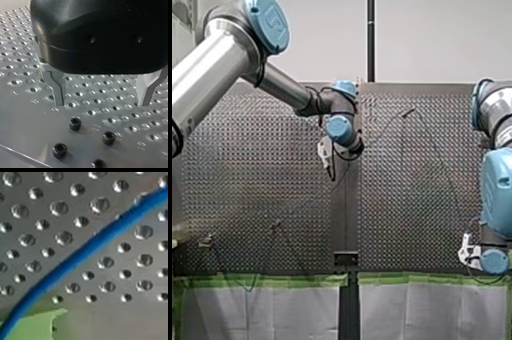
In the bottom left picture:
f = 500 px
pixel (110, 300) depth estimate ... 31 centimeters
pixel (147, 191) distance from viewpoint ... 25 centimeters
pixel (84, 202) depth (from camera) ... 26 centimeters
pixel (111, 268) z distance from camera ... 29 centimeters
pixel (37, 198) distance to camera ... 26 centimeters
